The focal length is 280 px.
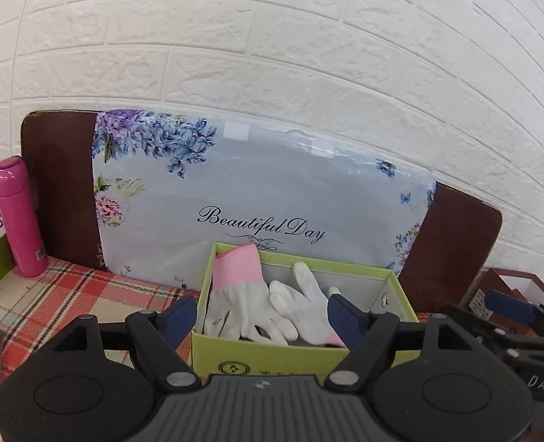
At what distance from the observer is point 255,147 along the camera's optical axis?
319mm

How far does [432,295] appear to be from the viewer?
1.469ft

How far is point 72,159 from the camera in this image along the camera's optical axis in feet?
1.008

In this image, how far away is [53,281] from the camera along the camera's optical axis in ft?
1.077

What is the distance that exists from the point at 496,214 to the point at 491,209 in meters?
0.025

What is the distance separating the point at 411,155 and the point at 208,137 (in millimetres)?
280

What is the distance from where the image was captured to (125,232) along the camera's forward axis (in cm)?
35.7

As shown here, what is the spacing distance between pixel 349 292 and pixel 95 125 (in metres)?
0.442

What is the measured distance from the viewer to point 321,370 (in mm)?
266

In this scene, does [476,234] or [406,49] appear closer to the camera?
[406,49]

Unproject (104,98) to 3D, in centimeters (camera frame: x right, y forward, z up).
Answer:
(-22.1, 29.4, 16.6)

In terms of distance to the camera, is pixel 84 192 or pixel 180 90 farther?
pixel 84 192

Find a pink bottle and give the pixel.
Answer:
(19, 218)

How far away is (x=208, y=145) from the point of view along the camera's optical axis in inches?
12.35

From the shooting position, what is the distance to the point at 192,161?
0.320m

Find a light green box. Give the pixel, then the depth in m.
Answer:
[266,355], 0.249 m

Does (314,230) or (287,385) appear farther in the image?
(314,230)

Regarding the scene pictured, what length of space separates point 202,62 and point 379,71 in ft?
0.730

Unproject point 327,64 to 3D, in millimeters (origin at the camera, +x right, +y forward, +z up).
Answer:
(69, 298, 193)
